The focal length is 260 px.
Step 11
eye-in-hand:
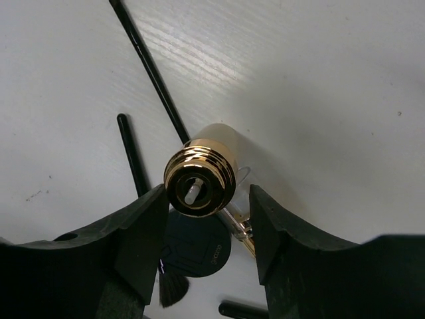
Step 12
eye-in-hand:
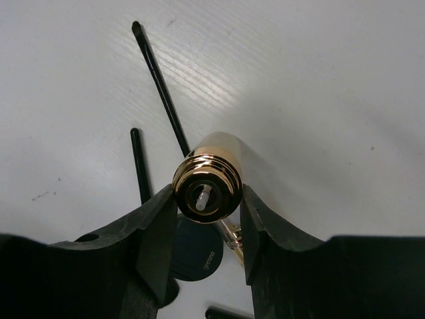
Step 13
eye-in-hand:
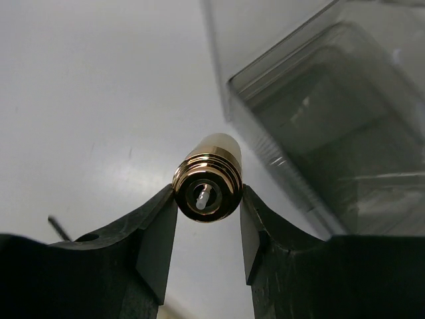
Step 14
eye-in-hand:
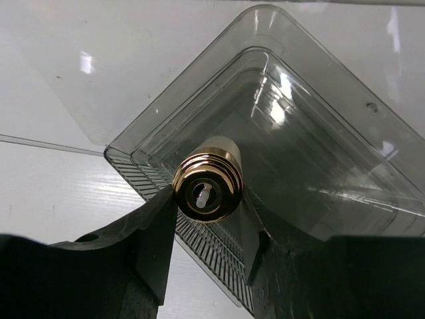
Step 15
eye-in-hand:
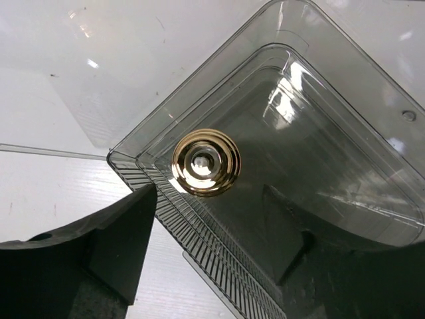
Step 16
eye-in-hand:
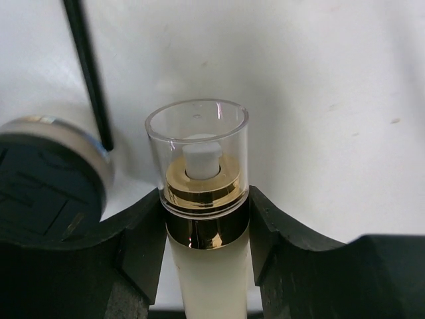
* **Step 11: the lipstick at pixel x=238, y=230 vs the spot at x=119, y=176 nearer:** lipstick at pixel x=238, y=230
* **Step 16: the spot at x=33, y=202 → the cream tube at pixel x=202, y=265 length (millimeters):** 82
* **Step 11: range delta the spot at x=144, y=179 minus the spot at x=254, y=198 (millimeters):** 99
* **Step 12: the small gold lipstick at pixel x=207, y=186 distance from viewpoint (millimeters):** 134
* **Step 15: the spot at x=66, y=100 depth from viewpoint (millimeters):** 353
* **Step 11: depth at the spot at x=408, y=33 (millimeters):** 177
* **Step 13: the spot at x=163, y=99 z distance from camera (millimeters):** 416
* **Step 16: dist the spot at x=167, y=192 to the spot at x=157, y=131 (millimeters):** 29
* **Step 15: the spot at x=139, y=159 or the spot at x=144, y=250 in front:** spot at x=144, y=250
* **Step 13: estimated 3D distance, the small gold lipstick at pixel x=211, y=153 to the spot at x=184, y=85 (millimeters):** 302
